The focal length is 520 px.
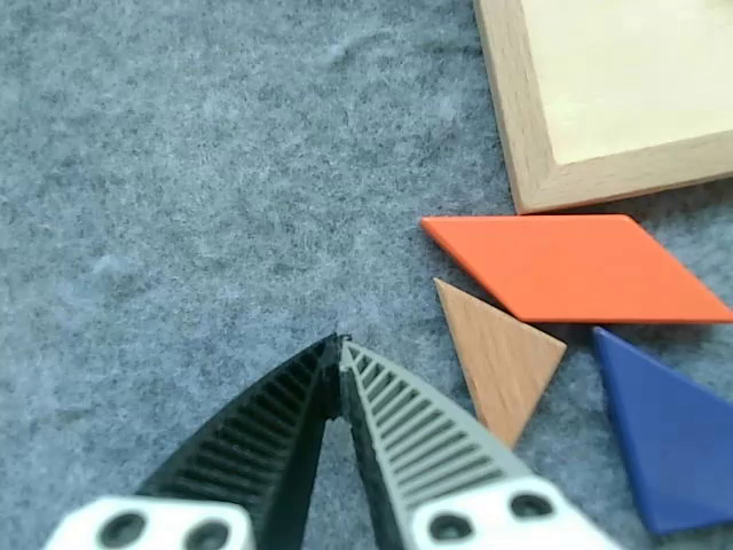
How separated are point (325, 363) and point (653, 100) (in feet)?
0.33

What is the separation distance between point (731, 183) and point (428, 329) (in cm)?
8.1

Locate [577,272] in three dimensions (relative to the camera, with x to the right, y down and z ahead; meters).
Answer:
(0.049, -0.001, 0.119)

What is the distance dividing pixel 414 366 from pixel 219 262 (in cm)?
5.9

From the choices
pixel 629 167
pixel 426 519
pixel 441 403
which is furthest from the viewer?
pixel 629 167

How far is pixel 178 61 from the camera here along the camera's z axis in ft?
0.48

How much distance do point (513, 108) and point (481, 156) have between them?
0.046 ft

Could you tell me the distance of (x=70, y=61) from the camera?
15.0cm

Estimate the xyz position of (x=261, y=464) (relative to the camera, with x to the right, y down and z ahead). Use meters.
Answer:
(-0.018, 0.032, 0.088)

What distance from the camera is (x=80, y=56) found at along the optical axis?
14.9 cm

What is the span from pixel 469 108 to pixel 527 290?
0.164 feet

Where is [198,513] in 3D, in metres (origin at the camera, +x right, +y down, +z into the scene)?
(-0.024, 0.034, 0.073)

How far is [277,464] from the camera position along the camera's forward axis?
88 mm

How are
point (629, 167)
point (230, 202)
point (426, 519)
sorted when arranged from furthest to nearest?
point (230, 202) → point (629, 167) → point (426, 519)

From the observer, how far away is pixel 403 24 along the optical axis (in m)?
0.14

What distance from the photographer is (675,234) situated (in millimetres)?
126

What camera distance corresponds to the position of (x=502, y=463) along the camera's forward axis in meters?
0.08

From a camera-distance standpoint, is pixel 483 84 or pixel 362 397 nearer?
pixel 362 397

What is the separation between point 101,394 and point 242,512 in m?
0.09

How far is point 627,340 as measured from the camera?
0.12 metres

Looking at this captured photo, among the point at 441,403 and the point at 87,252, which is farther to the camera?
the point at 87,252

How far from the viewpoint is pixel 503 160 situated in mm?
132

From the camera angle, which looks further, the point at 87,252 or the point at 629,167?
the point at 87,252
